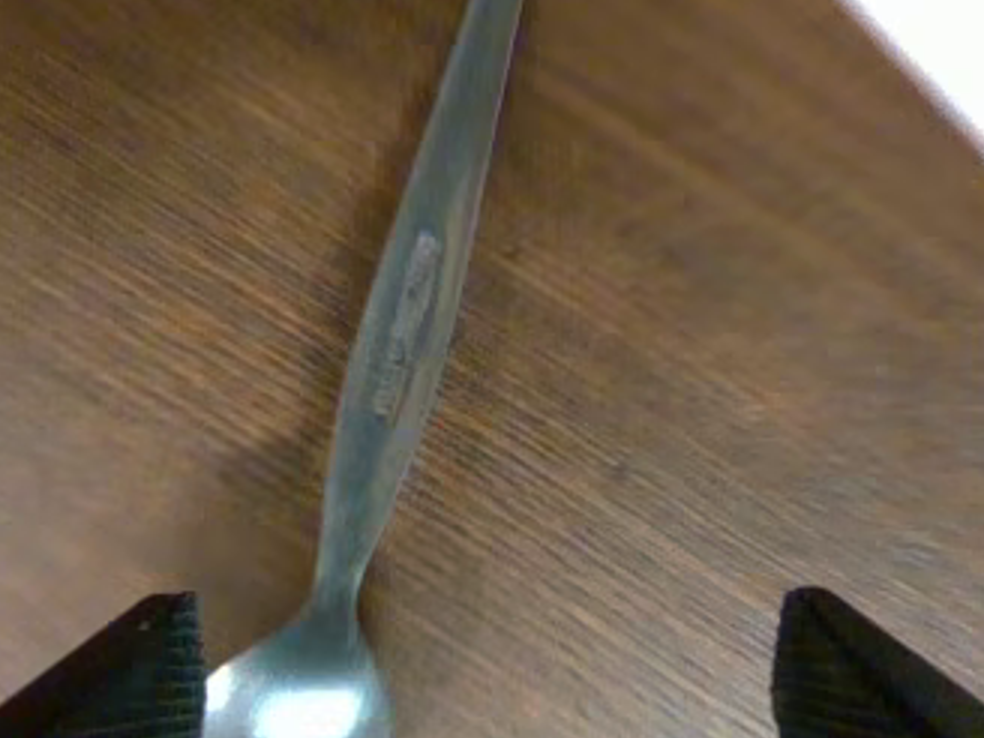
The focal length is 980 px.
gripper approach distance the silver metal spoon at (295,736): 2.7cm
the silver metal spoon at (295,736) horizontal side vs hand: Left
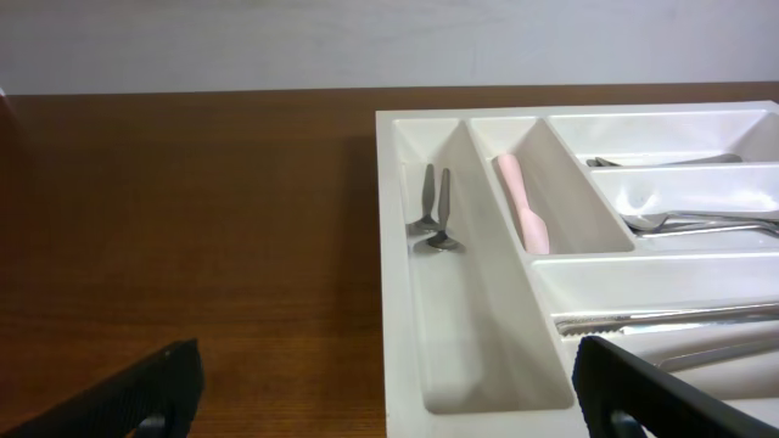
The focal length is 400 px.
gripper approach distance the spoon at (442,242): 21.9cm
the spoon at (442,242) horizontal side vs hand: Right
